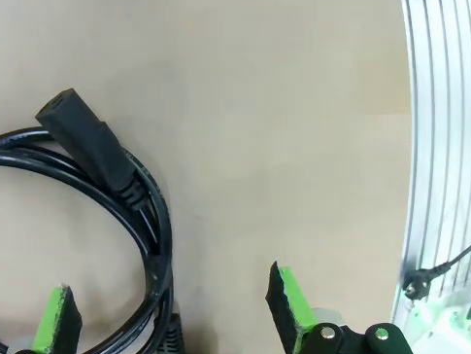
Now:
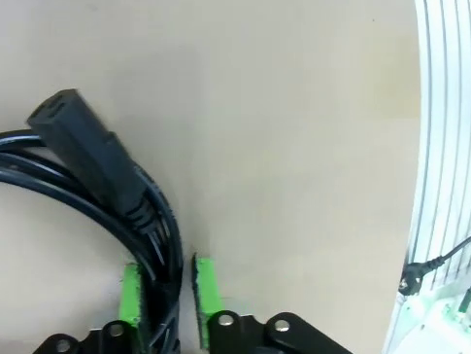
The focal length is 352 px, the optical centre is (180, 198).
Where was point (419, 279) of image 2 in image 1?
[426, 284]
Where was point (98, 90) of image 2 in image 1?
[124, 83]
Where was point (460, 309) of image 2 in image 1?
[468, 317]
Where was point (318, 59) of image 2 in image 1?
[312, 59]
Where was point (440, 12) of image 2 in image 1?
[441, 24]
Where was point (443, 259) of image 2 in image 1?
[449, 264]
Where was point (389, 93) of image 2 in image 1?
[379, 90]
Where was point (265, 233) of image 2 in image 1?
[269, 214]
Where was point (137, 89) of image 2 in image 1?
[157, 83]
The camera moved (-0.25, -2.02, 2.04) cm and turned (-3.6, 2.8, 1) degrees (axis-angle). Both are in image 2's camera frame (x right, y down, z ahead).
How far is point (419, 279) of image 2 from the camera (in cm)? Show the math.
Match in image 1: (426, 284)
Lens distortion: too large to triangulate
Estimated depth ≈ 34.2 cm
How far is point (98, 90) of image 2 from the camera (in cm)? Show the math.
Match in image 1: (124, 83)
Lens distortion: too large to triangulate
Estimated depth ≈ 12.8 cm
